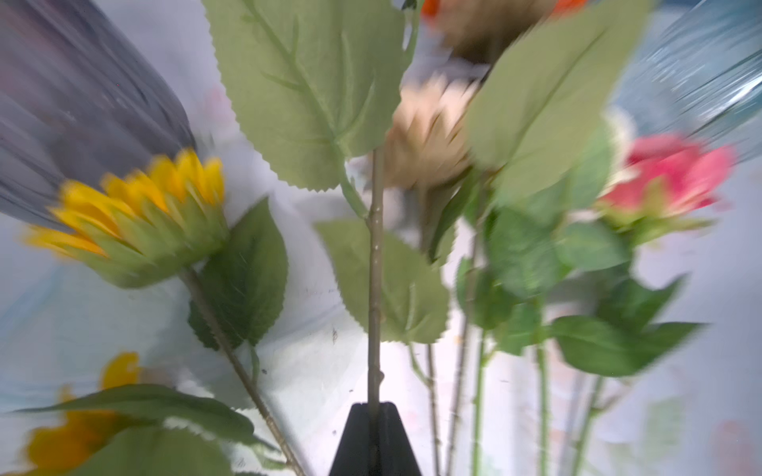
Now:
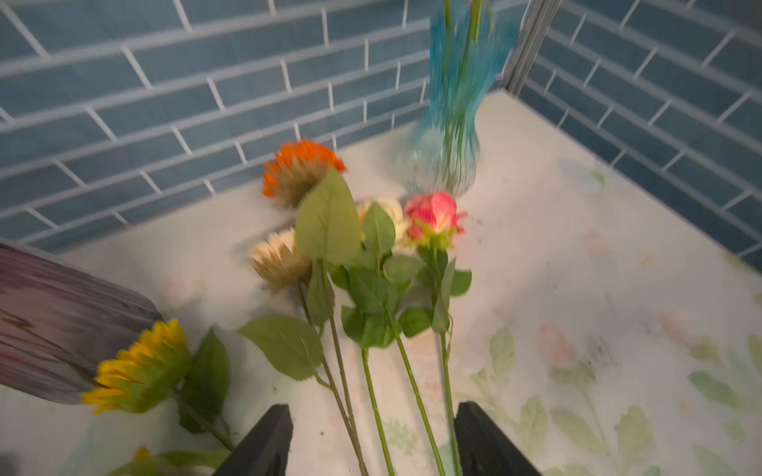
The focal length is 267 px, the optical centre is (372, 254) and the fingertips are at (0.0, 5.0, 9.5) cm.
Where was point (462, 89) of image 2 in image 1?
out of view
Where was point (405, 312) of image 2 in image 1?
[567, 318]
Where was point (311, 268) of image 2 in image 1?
[461, 178]
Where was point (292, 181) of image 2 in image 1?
[489, 4]
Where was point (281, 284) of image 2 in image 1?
[394, 179]
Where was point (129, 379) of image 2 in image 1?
[116, 235]
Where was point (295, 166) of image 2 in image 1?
out of view
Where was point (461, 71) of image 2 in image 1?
out of view
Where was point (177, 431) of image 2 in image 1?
[182, 329]
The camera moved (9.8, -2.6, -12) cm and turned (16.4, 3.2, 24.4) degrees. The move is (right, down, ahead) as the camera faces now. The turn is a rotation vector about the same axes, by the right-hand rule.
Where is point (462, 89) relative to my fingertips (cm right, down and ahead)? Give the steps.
Same point in image 1: out of view, so can't triangulate
Estimated depth: about 25.3 cm
Right of the camera: about 8.6 cm
Down from the camera: about -14.8 cm
From the fingertips = (right, down, depth) - fingertips = (8.6, -14.8, 25.3) - (0.0, 5.0, 9.5) = (8.6, -19.8, 15.8) cm
Is that point where the fingertips would close? no
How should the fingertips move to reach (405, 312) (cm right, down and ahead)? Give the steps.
Same point in image 1: (567, 318)
Lens distortion: small
With the camera's turn undone = (567, 318) rotated by (-16.4, -3.2, -24.4) degrees = (582, 309)
Disparity in x = 582 - 405 = 177 px
Pixels from centre = 582 - 372 = 210 px
Depth = (focal length * move right - pixels from centre * move ahead) / disparity = (267 * 9.8 - 210 * (-12)) / 177 = (2616.6 - (-2520)) / 177 = 5136.6 / 177 = 29.0 cm
Right of the camera: about 3.5 cm
Down from the camera: about 5.9 cm
From the fingertips = (right, down, depth) - fingertips = (3.5, 5.9, 29.0) - (0.0, 5.0, 9.5) = (3.5, 0.9, 19.5) cm
Is that point where the fingertips would close? no
